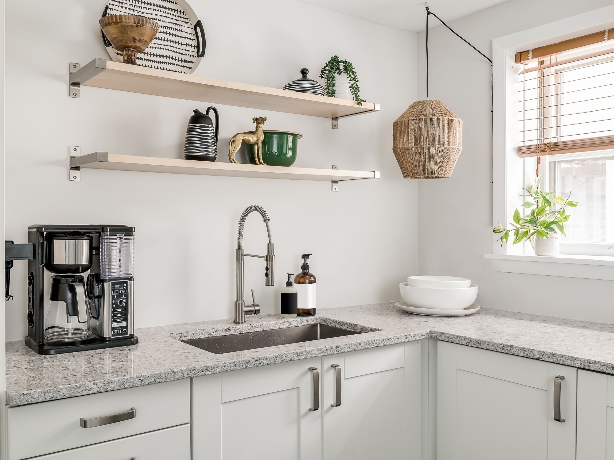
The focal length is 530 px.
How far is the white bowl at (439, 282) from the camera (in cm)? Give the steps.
Edge pixels: (407, 282), (470, 282)
Physical size ~ 29.3 cm
Apparent size = 470 - 407 = 63 px
Depth = focal length * physical size / apparent size = 530 * 29.3 / 63 = 246.5 cm
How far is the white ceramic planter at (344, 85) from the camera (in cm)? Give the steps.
Edge pixels: (342, 73), (344, 99)
Physical size ~ 11.7 cm
Apparent size = sqrt((344 - 342)**2 + (99 - 73)**2) = 26 px
Depth = focal length * physical size / apparent size = 530 * 11.7 / 26 = 238.5 cm
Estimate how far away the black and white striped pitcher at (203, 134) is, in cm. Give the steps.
Edge pixels: (209, 106), (205, 160)
Physical size ~ 20.4 cm
Apparent size = sqrt((209 - 205)**2 + (160 - 106)**2) = 54 px
Depth = focal length * physical size / apparent size = 530 * 20.4 / 54 = 200.2 cm
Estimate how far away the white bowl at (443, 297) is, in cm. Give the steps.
Edge pixels: (400, 295), (476, 297)
Physical size ~ 33.6 cm
Apparent size = sqrt((476 - 400)**2 + (297 - 295)**2) = 76 px
Depth = focal length * physical size / apparent size = 530 * 33.6 / 76 = 234.3 cm
